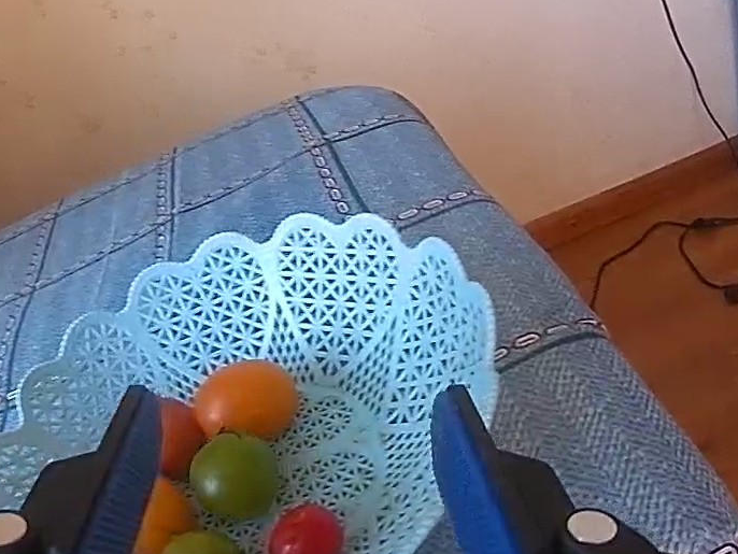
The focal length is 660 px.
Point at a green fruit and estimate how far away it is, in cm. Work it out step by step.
Position in the image: (235, 481)
Endpoints: (189, 477), (279, 477)
Apparent size = 279 − 189 = 90 px
Real size ≈ 3.4 cm
Depth = focal length × real size / apparent size = 660 × 3.4 / 90 = 24.9 cm
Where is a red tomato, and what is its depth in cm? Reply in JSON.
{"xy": [307, 539], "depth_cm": 20.6}
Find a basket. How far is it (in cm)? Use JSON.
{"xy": [372, 321], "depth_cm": 29.0}
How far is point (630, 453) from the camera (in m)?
0.21
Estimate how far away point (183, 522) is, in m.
0.23
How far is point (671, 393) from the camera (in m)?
1.00
